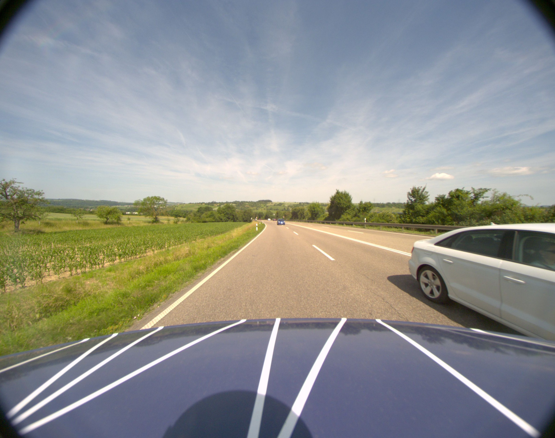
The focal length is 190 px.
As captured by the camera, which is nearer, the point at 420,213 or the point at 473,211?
the point at 473,211

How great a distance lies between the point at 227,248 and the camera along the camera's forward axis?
10.8 m

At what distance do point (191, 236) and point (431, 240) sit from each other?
25125mm

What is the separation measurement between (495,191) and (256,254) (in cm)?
1864

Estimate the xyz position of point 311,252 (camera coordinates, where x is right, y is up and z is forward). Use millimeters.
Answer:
(1556, -1520, 9362)

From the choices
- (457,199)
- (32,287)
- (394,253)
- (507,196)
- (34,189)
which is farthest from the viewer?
(34,189)

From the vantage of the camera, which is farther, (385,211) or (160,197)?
(160,197)

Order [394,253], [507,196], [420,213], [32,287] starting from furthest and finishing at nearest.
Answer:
[420,213]
[507,196]
[32,287]
[394,253]

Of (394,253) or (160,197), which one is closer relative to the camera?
(394,253)

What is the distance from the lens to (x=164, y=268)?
23.3ft

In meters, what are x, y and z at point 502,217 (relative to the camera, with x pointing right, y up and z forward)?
(15.30, 0.24, 13.34)

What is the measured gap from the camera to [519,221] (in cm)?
1153

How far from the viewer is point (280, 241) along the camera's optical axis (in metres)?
14.1

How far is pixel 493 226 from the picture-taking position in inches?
522

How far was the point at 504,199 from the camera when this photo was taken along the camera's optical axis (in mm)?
14077

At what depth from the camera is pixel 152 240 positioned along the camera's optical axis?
17881 millimetres

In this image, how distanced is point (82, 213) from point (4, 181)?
30430mm

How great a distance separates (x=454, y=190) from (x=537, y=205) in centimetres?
494

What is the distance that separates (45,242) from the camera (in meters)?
15.4

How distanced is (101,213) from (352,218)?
64.9m

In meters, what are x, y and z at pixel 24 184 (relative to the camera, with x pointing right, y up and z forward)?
(-29.85, 4.33, 22.89)

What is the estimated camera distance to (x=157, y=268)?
7.01 m

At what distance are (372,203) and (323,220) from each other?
802 inches
